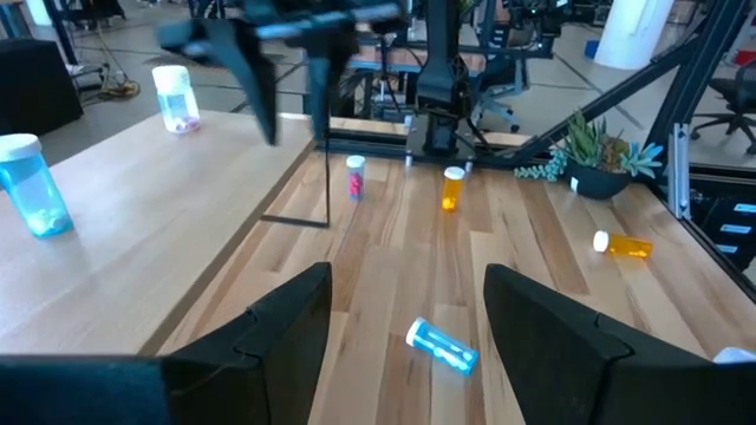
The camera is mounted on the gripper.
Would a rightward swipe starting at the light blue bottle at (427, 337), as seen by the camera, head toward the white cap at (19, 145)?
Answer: no
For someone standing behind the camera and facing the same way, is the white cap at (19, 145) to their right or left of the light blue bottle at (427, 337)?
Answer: left
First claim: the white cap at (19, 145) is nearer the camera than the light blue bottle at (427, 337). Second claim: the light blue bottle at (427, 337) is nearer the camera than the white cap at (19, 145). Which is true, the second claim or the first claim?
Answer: the first claim
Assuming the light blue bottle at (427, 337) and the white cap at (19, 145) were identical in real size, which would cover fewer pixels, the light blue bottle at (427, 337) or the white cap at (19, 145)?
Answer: the light blue bottle
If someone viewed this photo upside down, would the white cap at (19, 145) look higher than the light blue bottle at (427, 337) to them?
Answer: no
